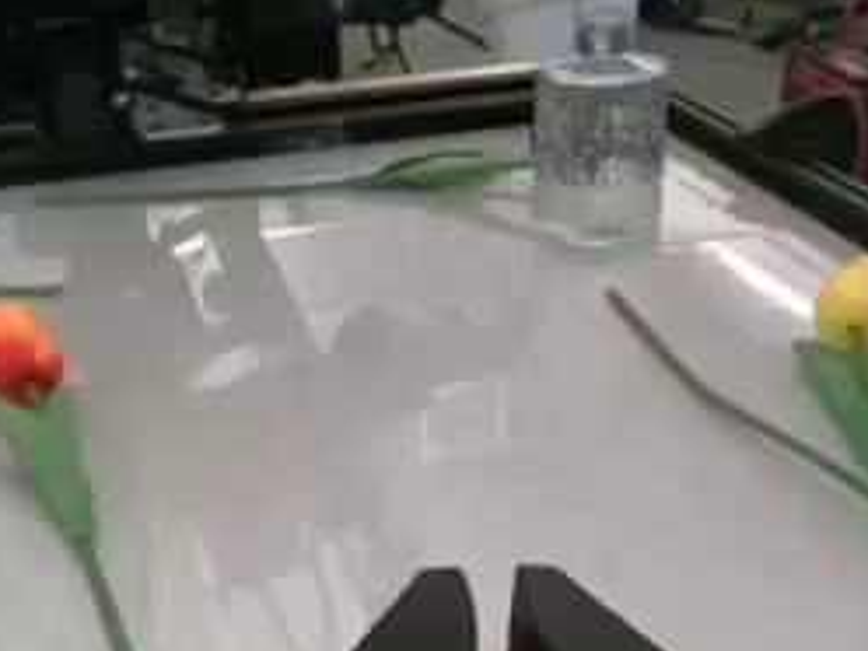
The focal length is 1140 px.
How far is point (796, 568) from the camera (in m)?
0.336
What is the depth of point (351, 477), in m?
0.394
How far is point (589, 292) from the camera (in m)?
0.518
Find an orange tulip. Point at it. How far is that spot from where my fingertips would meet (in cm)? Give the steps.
Where the fingertips would meet: at (495, 627), depth ≈ 10.9 cm
Orange tulip: at (15, 365), depth ≈ 44.6 cm
Ahead = object depth - fingertip depth = 44.6 - 10.9 = 33.7 cm
Right of the fingertips ≈ -15.5 cm
Down from the fingertips ≈ -4.5 cm
Straight-line distance = sqrt(ahead^2 + right^2 + down^2) = sqrt(33.7^2 + (-15.5)^2 + (-4.5)^2) = 37.4 cm
